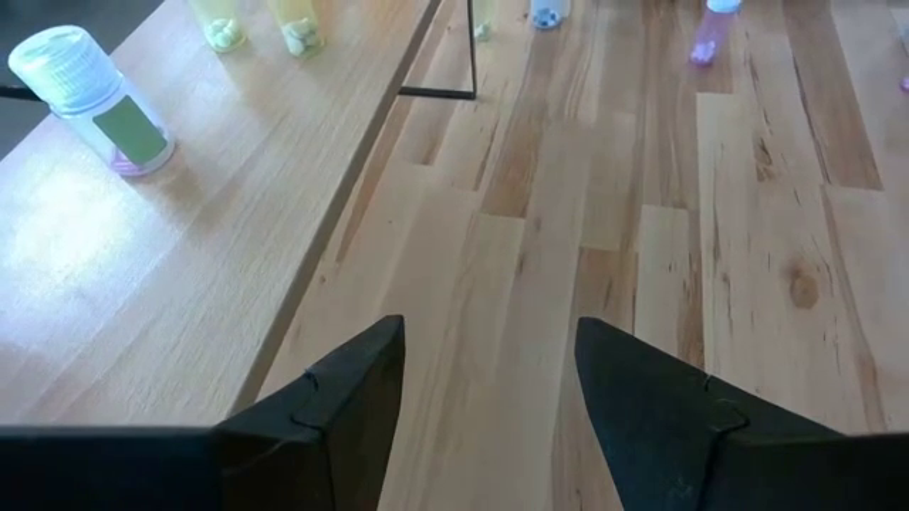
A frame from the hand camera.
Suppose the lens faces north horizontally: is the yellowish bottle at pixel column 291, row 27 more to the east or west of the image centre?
west

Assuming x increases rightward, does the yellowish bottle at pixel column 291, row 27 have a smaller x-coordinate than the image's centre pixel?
yes

